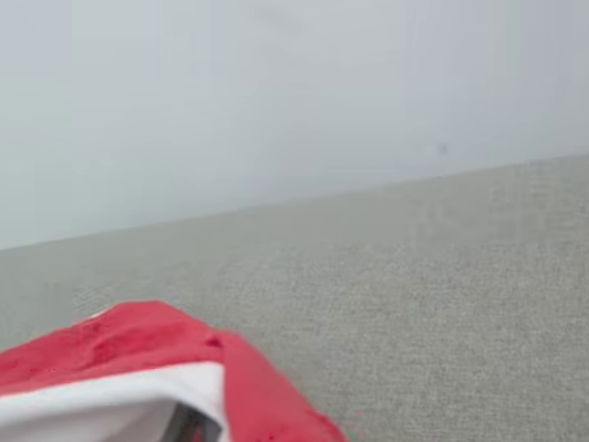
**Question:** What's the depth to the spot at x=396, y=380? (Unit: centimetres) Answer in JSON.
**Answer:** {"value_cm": 27.4}

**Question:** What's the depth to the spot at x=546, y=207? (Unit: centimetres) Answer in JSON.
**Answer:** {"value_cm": 36.0}

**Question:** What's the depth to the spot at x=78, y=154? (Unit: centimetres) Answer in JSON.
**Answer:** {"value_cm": 84.4}

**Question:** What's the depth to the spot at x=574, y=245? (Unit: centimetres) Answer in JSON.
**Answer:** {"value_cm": 32.3}

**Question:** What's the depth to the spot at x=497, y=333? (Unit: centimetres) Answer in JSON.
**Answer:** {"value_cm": 28.2}

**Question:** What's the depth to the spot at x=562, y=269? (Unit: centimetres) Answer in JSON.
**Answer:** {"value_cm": 30.8}

